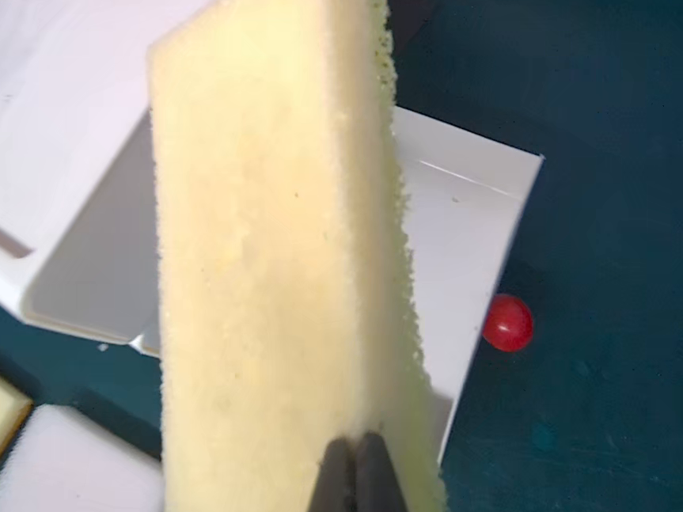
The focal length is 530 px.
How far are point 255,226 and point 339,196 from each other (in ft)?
0.08

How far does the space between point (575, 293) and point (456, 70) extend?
18.9 centimetres

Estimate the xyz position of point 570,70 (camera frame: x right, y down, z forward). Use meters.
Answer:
(0.182, -0.140, 0.408)

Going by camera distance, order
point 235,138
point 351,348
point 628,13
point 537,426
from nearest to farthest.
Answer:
point 351,348, point 235,138, point 537,426, point 628,13

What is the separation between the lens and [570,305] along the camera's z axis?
35.9cm

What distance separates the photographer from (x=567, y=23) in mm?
420

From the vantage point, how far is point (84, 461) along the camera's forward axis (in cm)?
36.5

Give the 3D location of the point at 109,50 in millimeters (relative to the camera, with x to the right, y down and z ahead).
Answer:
(-93, -78, 205)

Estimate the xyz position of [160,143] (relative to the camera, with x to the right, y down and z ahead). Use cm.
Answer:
(-4.6, -2.8, 13.4)

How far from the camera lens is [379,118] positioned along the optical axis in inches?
3.85

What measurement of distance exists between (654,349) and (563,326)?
5.4cm

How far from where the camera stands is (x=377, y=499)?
0.272ft

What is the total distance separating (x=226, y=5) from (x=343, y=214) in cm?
5.6

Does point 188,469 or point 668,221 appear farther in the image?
point 668,221

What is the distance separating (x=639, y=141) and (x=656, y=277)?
0.313 ft

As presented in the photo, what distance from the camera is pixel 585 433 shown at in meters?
0.34

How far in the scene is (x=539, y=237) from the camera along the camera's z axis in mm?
375

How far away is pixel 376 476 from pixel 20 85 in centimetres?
20.5

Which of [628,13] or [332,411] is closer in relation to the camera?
[332,411]

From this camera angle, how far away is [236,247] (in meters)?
0.11

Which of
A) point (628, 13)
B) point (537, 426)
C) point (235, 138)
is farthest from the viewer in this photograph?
point (628, 13)

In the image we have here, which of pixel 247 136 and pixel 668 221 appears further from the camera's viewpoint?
pixel 668 221

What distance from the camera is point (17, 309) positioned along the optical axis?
17.7cm
